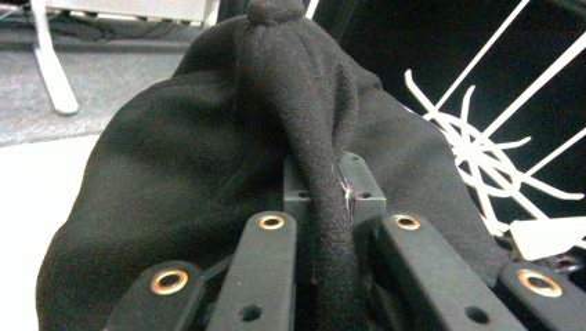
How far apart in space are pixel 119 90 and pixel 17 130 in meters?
0.427

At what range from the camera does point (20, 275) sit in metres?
0.305

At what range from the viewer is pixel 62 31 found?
5.082 ft

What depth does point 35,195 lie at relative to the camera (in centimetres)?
37.1

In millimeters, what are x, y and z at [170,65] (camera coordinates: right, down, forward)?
(-684, -562, 1669)

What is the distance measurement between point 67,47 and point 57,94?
43.3cm

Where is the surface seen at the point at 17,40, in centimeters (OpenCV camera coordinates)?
(-127.7, -58.1, 138.2)

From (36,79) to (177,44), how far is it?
80.1cm

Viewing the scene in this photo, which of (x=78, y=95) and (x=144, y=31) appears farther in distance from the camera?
(x=144, y=31)

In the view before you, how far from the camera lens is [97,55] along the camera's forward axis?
1.502 metres

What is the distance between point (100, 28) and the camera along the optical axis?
5.531 ft

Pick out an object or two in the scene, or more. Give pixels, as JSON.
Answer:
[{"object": "cap", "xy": [208, 171]}]

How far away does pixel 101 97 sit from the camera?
51.35 inches

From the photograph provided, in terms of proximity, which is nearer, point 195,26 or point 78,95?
point 78,95

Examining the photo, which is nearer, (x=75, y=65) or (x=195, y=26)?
(x=75, y=65)

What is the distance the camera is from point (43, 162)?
1.336 ft

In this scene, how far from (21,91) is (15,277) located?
1259mm

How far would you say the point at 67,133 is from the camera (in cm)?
111.6
